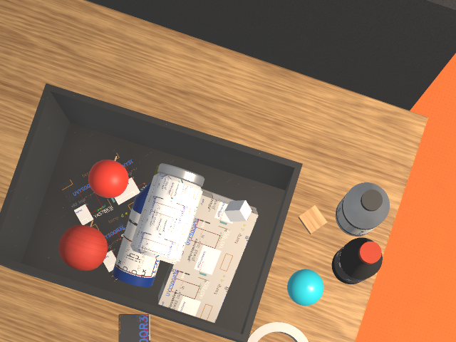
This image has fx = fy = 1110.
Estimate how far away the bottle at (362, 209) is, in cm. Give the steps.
Real span ≈ 6.5 cm
Endpoints: (346, 194), (378, 225)
Span in pixels = sqrt((378 - 346)^2 + (225 - 194)^2) = 45 px
Distance = focal length * real span / span in pixels = 1110 * 6.5 / 45 = 160.3 cm
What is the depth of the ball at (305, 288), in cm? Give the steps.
Real span ≈ 5.4 cm
Endpoints: (305, 269), (305, 305)
Span in pixels = 305 - 269 = 36 px
Distance = focal length * real span / span in pixels = 1110 * 5.4 / 36 = 166.5 cm
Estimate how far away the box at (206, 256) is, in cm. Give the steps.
Real span ≈ 8.6 cm
Endpoints: (184, 247), (237, 268)
Span in pixels = sqrt((237 - 184)^2 + (268 - 247)^2) = 57 px
Distance = focal length * real span / span in pixels = 1110 * 8.6 / 57 = 167.5 cm
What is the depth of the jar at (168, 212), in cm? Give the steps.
Real span ≈ 13.2 cm
Endpoints: (153, 257), (183, 169)
Span in pixels = sqrt((183 - 153)^2 + (257 - 169)^2) = 93 px
Distance = focal length * real span / span in pixels = 1110 * 13.2 / 93 = 157.5 cm
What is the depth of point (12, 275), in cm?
173.8
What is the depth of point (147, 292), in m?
1.73
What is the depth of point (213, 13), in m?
2.06
